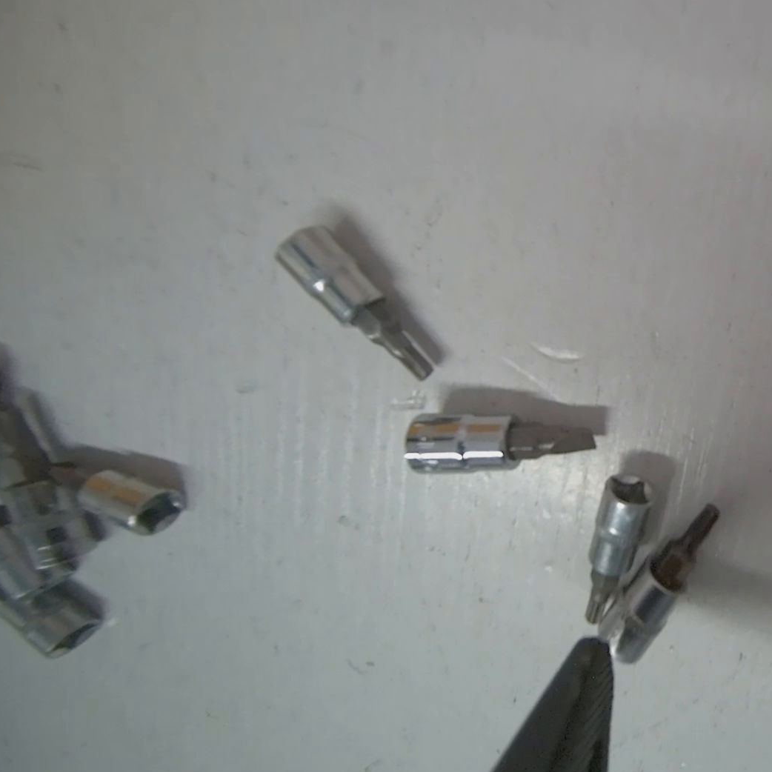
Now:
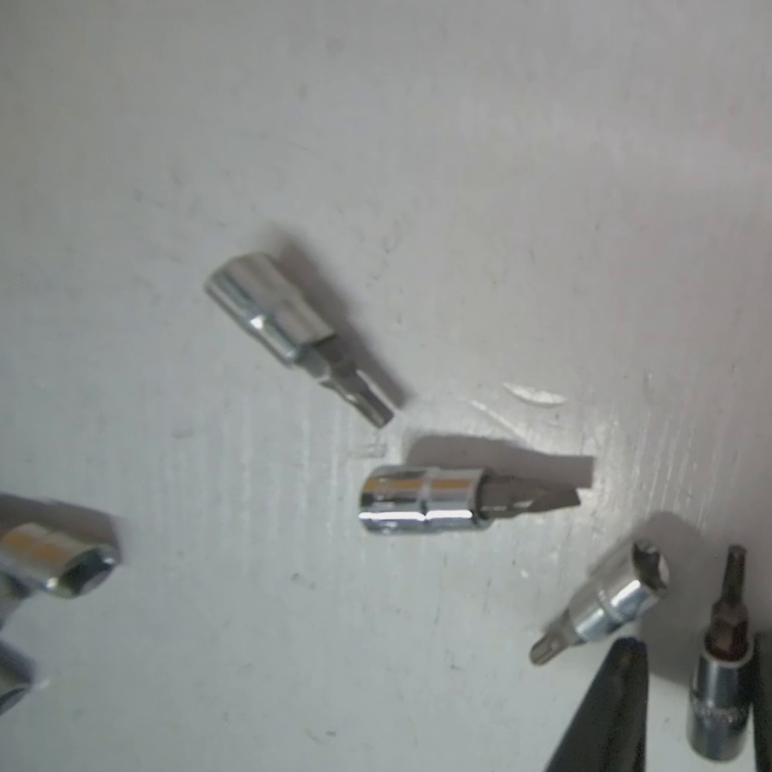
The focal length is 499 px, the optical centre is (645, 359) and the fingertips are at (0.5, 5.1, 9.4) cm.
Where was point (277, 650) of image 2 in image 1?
[324, 586]
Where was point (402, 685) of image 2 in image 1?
[435, 617]
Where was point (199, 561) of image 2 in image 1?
[256, 505]
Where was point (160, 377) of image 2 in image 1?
[227, 338]
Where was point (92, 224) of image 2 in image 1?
[173, 202]
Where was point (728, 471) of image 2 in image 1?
[725, 419]
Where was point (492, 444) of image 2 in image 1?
[518, 396]
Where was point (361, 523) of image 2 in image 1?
[405, 464]
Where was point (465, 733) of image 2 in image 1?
[491, 660]
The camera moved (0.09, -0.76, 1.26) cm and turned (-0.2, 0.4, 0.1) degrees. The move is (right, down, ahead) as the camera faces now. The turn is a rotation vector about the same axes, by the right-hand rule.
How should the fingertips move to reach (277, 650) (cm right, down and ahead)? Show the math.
In image 1: (324, 586)
Lens distortion: small
Corrected for the turn = (324, 586) rotated by (0.2, -0.4, -0.1) degrees = (320, 585)
Disparity in y = 585 - 650 = -65 px
Pixels from centre = 585 - 359 = 226 px
Depth = (focal length * move down - pixels from centre * move ahead) / disparity = (499 * (-0.76) - 226 * 1.26) / (-65) = (-379.24 - 284.76) / (-65) = -664 / (-65) = 10.2 cm
Right of the camera ~ -7.6 cm
Down from the camera ~ 5.6 cm
From the fingertips = (right, down, depth) - fingertips = (-7.6, 5.6, 10.2) - (0.5, 5.1, 9.4) = (-8.1, 0.5, 0.8) cm
If I closed now, would that point be between the fingertips? no
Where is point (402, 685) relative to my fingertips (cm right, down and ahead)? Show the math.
In image 1: (435, 617)
Lens distortion: small
Corrected for the turn = (435, 617) rotated by (0.2, -0.4, -0.1) degrees = (432, 616)
Disparity in y = 616 - 685 = -69 px
Pixels from centre = 616 - 359 = 257 px
Depth = (focal length * move down - pixels from centre * move ahead) / disparity = (499 * (-0.76) - 257 * 1.26) / (-69) = (-379.24 - 323.82) / (-69) = -703.06 / (-69) = 10.2 cm
Right of the camera ~ -5.0 cm
Down from the camera ~ 6.2 cm
From the fingertips = (right, down, depth) - fingertips = (-5.0, 6.2, 10.2) - (0.5, 5.1, 9.4) = (-5.5, 1.1, 0.8) cm
If I closed now, would that point be between the fingertips? no
